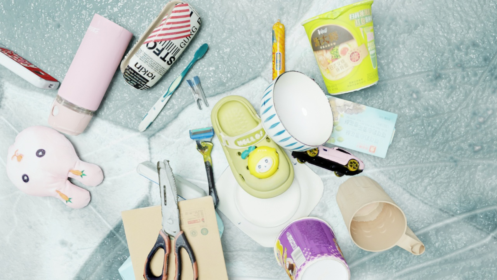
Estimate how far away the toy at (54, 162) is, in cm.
61.6
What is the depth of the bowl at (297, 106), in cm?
52.3
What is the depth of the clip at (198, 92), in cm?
60.9
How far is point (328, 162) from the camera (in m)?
0.57
